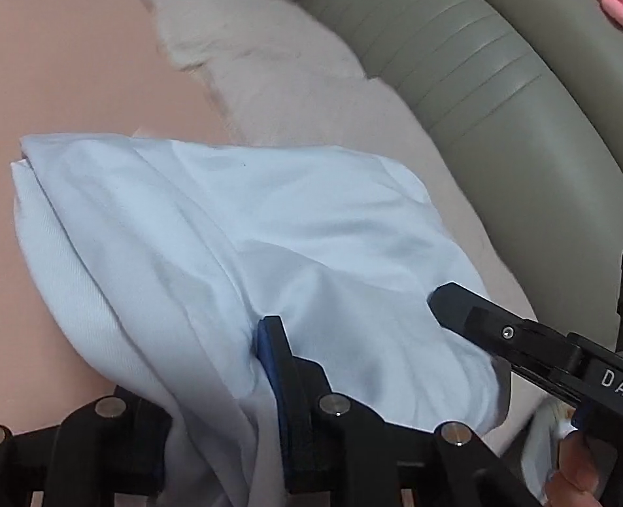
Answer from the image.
Tell me the distance from the viewpoint to the point at [302, 462]. Answer in a sentence.
From where the picture was taken, the point at [302, 462] is about 70mm away.
What's the range from the camera to the point at [46, 106]? Answer in a sentence.
The distance between the lens and the point at [46, 106] is 304mm.
Work out how far the point at [193, 439] is from the camera's viewpoint. Answer in a sentence.
The range from the camera to the point at [193, 439] is 86mm.
Please compute the straight-line distance between the point at [302, 462] and the point at [193, 439]. Answer in a sentence.
The point at [302, 462] and the point at [193, 439] are 31mm apart.
